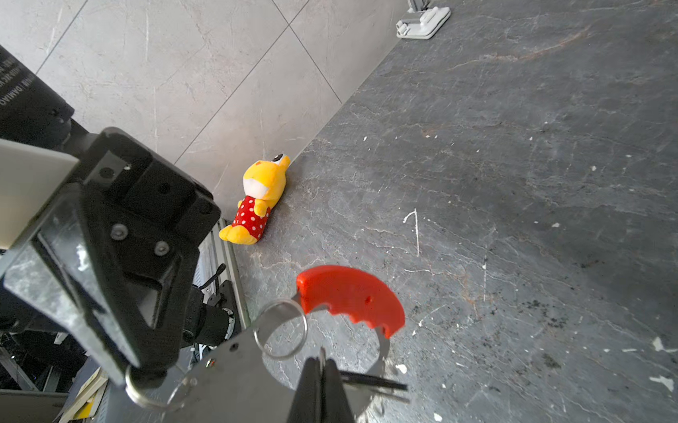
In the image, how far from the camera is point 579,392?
22.7 cm

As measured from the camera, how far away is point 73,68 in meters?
0.46

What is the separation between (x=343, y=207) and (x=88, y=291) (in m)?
0.40

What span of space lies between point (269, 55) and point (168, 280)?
59.3cm

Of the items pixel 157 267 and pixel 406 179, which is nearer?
pixel 157 267

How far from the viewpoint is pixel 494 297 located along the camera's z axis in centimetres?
29.0

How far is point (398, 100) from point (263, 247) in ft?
1.28

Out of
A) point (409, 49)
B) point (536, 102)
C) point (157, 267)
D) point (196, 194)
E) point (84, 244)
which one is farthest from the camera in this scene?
point (409, 49)

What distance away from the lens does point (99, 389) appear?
2.103 feet

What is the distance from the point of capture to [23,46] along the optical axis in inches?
16.52

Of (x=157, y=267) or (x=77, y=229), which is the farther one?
(x=157, y=267)

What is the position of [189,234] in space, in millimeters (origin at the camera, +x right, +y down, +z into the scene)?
(-91, 13, 157)

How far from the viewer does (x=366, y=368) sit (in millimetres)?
325

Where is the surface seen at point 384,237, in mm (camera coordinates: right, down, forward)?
(65, 37, 402)

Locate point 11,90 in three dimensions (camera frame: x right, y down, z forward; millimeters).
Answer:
(-184, -64, 140)

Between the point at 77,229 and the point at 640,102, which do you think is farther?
the point at 640,102

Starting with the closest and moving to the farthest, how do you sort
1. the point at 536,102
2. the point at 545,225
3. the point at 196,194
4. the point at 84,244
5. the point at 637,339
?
the point at 84,244 < the point at 196,194 < the point at 637,339 < the point at 545,225 < the point at 536,102

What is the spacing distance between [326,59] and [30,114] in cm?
60.7

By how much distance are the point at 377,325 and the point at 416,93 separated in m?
0.47

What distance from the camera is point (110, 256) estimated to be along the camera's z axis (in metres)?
0.10

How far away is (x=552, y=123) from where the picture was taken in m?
0.35

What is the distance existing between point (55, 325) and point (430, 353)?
0.31 metres

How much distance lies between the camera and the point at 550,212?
30.1cm
